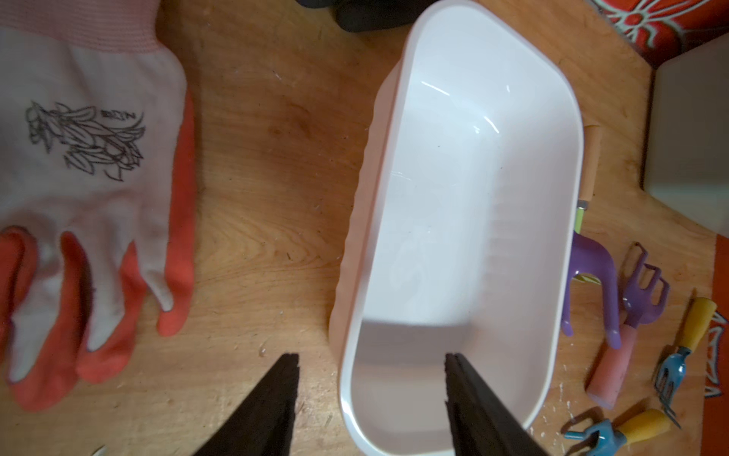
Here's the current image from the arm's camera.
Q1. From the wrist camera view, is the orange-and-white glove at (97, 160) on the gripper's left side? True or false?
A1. true

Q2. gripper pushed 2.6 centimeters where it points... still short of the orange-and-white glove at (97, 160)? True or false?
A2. true

